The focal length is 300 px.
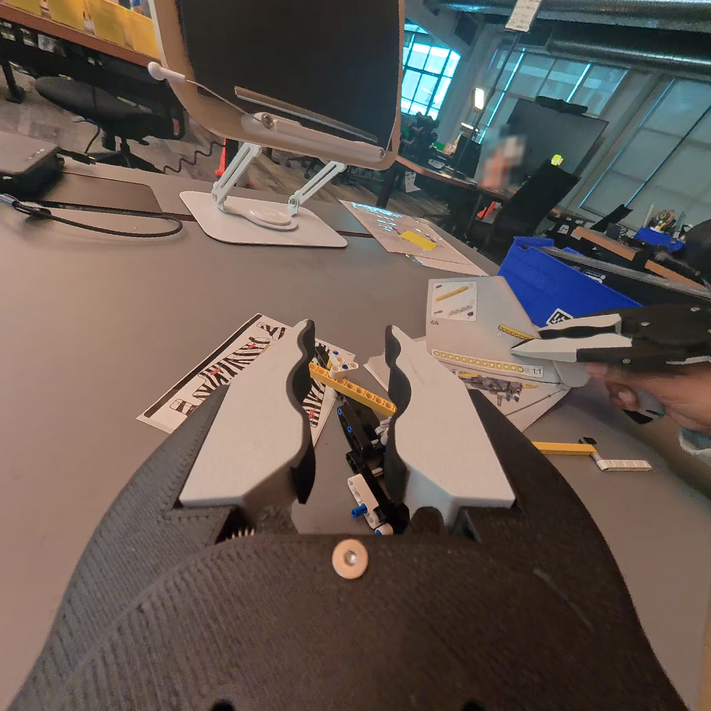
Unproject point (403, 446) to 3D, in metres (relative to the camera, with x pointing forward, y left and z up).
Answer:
(0.075, -0.012, -0.023)

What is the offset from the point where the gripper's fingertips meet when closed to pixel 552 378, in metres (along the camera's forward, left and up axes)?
(0.183, -0.222, -0.040)

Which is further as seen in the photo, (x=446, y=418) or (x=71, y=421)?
(x=71, y=421)

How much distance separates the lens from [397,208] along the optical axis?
13.453 feet

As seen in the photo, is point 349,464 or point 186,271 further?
point 186,271

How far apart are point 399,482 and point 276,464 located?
31 mm

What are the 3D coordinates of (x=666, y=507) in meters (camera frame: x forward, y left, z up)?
(0.271, -0.282, -0.138)

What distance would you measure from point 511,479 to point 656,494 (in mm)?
343

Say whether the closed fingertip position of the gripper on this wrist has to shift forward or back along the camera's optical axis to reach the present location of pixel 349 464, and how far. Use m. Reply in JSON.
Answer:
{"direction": "forward", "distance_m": 0.051}

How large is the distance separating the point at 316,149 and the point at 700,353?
0.425 m

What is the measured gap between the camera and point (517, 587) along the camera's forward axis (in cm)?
4.7

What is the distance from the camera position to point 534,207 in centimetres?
224.4

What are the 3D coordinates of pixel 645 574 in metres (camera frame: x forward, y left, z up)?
(0.213, -0.207, -0.157)

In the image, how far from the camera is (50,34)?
933 mm

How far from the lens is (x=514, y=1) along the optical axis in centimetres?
448.5

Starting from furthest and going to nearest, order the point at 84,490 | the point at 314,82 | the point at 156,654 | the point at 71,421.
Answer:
the point at 314,82 → the point at 71,421 → the point at 84,490 → the point at 156,654

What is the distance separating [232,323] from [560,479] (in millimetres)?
265

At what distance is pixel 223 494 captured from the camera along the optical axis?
0.064 metres

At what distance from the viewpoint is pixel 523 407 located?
0.313 metres

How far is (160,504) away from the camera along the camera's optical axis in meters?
0.062

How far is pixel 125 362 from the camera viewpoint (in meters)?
0.206

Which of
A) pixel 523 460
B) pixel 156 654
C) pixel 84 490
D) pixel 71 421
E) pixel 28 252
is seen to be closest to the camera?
pixel 156 654

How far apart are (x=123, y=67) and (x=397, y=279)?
2072 millimetres

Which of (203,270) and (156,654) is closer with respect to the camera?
(156,654)

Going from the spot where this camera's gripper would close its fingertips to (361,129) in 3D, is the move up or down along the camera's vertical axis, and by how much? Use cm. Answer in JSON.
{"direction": "up", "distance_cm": 28.4}

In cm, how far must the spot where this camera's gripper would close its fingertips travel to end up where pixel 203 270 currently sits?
24.7

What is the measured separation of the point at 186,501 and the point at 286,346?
0.201 ft
